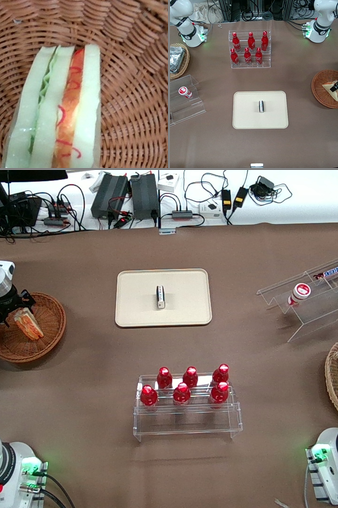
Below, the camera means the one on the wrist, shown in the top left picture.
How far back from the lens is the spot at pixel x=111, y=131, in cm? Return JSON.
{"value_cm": 22.2}
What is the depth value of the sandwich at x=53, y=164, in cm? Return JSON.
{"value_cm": 14.0}
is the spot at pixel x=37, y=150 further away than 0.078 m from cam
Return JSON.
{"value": true}
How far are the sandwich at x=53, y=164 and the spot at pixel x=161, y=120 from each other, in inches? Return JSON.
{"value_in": 4.7}
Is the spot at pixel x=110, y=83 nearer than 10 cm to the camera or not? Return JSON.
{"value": false}
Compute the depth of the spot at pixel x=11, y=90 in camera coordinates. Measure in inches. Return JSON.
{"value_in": 8.8}
